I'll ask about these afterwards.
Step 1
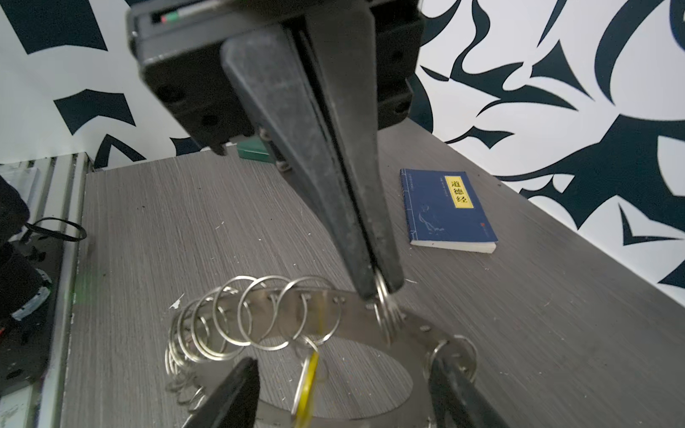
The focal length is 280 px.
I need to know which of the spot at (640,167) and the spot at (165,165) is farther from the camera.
The spot at (165,165)
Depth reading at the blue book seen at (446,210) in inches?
18.8 in
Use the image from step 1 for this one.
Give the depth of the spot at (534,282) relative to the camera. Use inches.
15.9 in
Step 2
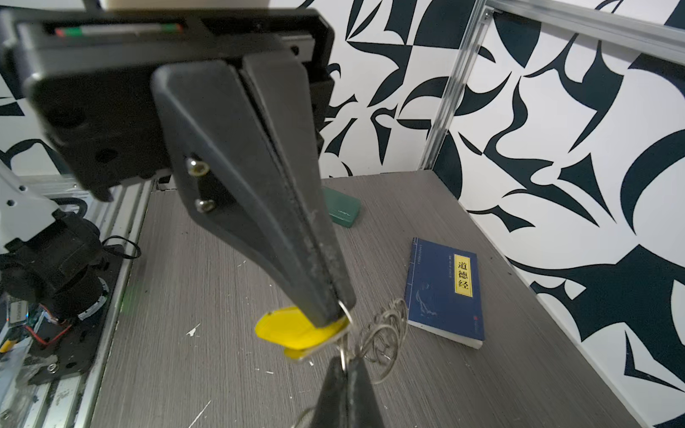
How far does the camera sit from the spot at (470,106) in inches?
27.6 in
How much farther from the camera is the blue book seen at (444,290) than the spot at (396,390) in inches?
4.4 in
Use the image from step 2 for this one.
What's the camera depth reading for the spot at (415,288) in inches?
20.0 in
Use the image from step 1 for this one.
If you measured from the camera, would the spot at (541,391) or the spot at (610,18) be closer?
The spot at (541,391)
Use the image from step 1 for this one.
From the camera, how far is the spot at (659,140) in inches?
15.8 in
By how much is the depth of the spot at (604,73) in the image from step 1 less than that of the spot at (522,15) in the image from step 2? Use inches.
3.7 in
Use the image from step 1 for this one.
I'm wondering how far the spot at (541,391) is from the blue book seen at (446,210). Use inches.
10.1 in
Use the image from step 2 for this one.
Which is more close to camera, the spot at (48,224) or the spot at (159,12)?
The spot at (159,12)
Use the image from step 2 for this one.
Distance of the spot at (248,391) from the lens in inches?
14.8 in
